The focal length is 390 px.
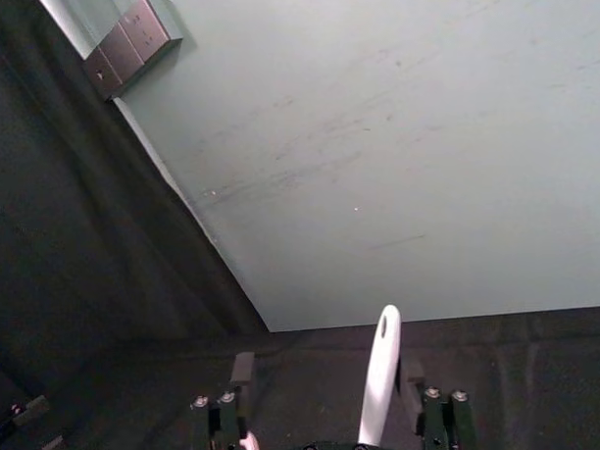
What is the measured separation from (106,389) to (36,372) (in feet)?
0.78

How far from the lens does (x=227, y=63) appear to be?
2.359ft

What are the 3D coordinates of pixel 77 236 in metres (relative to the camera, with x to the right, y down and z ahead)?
(-0.494, 0.026, 0.853)

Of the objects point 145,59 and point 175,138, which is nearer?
point 145,59

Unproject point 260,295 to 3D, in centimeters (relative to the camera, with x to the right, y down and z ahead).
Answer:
(-10.5, 18.6, 102.2)

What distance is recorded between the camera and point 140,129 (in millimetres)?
906

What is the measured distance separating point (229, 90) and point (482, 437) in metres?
0.68

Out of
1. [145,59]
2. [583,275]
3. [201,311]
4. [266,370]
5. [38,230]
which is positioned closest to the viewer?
[266,370]

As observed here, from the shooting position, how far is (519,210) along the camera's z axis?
625 millimetres

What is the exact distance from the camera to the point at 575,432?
0.26 m

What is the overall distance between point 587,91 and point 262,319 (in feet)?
2.80

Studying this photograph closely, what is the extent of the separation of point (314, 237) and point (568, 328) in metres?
0.55

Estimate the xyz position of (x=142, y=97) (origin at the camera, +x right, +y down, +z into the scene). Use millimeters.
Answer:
(-350, -284, 853)

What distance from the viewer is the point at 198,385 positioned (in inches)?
21.30

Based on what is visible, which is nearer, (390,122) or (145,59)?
(390,122)

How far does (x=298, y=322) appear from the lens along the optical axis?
1007 mm

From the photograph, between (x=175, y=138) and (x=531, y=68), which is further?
(x=175, y=138)

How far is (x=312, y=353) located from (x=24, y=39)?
0.86 m

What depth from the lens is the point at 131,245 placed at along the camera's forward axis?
914 mm

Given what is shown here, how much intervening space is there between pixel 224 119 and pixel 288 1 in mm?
264

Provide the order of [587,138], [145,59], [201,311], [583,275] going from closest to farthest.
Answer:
[587,138] < [583,275] < [145,59] < [201,311]

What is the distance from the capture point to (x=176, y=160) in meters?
0.91

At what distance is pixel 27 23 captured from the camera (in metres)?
0.79
